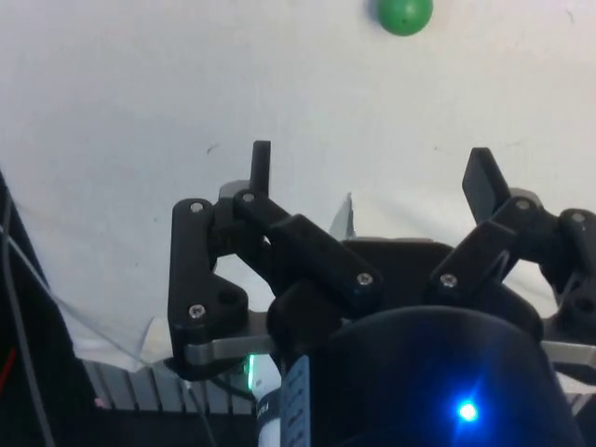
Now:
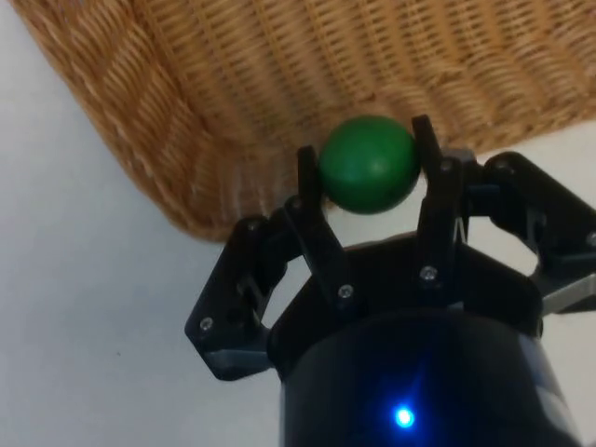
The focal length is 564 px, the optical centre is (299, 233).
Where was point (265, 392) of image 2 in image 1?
[256, 28]
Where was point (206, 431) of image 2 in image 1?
[181, 64]
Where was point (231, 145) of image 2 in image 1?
out of view
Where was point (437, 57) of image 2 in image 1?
out of view
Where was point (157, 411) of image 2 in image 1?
[139, 17]
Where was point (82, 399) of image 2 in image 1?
out of view
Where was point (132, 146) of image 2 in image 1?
out of view
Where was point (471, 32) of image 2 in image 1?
out of view
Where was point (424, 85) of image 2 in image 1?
out of view
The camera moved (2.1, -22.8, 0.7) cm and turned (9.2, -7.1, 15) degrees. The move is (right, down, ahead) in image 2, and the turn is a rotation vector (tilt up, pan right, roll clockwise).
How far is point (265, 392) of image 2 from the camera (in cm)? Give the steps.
Same point in image 1: (256, 28)
Lens distortion: small
With the camera's turn undone = (256, 28) rotated by (-9.2, 7.1, -15) degrees = (288, 134)
Shift in y = 134 - 392 = -258 px
Pixels from centre = 134 - 233 = -99 px
Depth = (focal length * move down - pixels from centre * move ahead) / shift = (564 * (-22.8) - (-99) * 0.7) / (-258) = (-12859.2 - (-69.3)) / (-258) = -12789.9 / (-258) = 49.6 cm
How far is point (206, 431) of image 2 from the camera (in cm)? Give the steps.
Same point in image 1: (181, 64)
Lens distortion: small
With the camera's turn undone = (181, 64) rotated by (-9.2, 7.1, -15) degrees = (228, 186)
Shift in y = 186 - 431 = -245 px
Pixels from centre = 186 - 233 = -47 px
Depth = (focal length * move down - pixels from centre * move ahead) / shift = (564 * (-22.8) - (-47) * 0.7) / (-245) = (-12859.2 - (-32.9)) / (-245) = -12826.3 / (-245) = 52.4 cm
